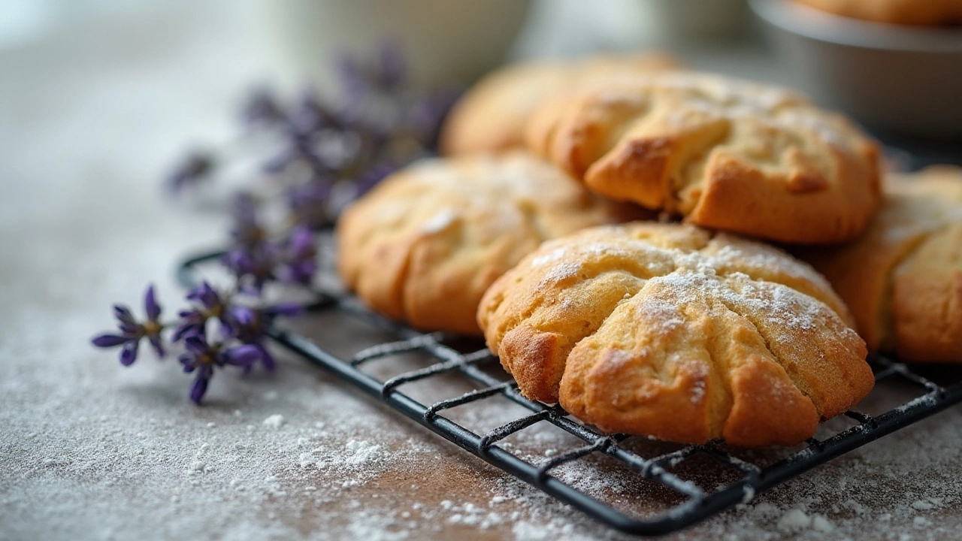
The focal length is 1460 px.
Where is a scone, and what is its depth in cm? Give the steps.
Position in the image: (677, 335)
Edges: (481, 303), (871, 370)
Apparent span = sqrt((871 - 481)^2 + (370 - 303)^2) = 396 px
True span: about 7.1 cm
Distance from the camera = focal length * true span / apparent span = 1460 * 7.1 / 396 = 26.2 cm
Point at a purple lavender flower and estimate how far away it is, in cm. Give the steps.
Position in the image: (212, 360)
Edges: (184, 370), (260, 349)
Apparent span = sqrt((260 - 184)^2 + (370 - 349)^2) = 79 px
True span: about 1.6 cm
Distance from the camera = focal length * true span / apparent span = 1460 * 1.6 / 79 = 29.6 cm
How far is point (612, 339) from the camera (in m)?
0.258
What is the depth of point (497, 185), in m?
0.327
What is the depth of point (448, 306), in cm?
30.3
